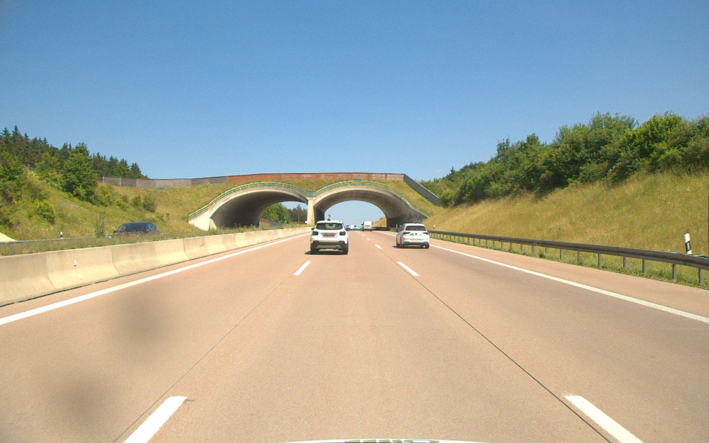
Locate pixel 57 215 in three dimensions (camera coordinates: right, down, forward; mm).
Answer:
(-31731, -267, 62437)

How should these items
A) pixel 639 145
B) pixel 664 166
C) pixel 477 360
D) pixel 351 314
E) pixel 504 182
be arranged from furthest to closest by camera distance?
pixel 504 182, pixel 639 145, pixel 664 166, pixel 351 314, pixel 477 360

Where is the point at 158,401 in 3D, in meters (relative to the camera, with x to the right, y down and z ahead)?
(-1.69, 1.46, 4.98)

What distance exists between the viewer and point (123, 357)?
261 inches

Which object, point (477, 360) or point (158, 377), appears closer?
point (158, 377)

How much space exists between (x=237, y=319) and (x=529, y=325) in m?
4.44

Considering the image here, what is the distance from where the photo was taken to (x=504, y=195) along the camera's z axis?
241ft

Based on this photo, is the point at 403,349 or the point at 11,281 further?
the point at 11,281

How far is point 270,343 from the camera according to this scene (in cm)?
743

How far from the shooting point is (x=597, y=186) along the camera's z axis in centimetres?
4441

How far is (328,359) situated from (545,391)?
7.70 ft

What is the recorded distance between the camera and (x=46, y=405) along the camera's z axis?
486 centimetres

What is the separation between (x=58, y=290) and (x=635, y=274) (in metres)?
15.5

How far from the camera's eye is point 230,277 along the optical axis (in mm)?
15720

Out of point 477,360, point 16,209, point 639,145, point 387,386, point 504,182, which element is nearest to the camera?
point 387,386

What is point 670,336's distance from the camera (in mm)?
8020

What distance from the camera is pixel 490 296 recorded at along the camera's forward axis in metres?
12.2

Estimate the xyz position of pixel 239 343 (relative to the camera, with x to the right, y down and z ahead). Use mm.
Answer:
(-1519, 1498, 7463)

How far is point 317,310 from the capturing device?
1012cm

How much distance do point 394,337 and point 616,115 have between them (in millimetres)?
50320

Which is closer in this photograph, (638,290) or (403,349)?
(403,349)

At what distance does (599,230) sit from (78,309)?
26.1m

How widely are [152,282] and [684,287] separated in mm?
12690
